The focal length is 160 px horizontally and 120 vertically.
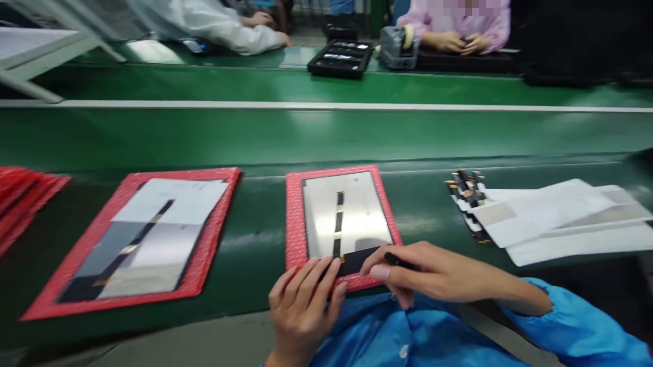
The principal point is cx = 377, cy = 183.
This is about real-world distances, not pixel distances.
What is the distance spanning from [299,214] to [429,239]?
26.0cm

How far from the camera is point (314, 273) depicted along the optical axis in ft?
0.770

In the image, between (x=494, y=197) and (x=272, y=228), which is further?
(x=494, y=197)

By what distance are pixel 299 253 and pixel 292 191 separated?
0.151 meters

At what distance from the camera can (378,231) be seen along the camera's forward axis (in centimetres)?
29.5

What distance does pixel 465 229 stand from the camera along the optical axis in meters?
0.331

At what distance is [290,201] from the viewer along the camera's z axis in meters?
0.311

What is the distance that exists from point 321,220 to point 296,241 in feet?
0.201

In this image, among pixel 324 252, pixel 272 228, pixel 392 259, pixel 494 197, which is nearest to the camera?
pixel 392 259

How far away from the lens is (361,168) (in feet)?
1.174

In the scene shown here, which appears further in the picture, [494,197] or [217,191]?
[494,197]

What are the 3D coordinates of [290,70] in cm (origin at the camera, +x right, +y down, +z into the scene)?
(-35.6, -61.3, 65.4)

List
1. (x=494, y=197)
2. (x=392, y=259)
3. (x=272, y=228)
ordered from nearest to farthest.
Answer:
1. (x=392, y=259)
2. (x=272, y=228)
3. (x=494, y=197)

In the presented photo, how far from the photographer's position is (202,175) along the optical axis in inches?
13.00

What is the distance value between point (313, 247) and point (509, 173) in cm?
51.5

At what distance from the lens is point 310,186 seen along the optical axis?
32.6 cm

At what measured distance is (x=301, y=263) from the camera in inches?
10.31

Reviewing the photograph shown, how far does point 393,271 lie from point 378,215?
14.2 cm

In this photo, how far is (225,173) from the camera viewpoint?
0.337 metres

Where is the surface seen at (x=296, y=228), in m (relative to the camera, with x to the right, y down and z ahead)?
(-0.147, 0.111, 0.291)

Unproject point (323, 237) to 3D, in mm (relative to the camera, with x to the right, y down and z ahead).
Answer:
(-94, 129, 279)

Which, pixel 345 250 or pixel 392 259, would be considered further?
pixel 345 250

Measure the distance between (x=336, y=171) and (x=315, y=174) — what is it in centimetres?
4.4
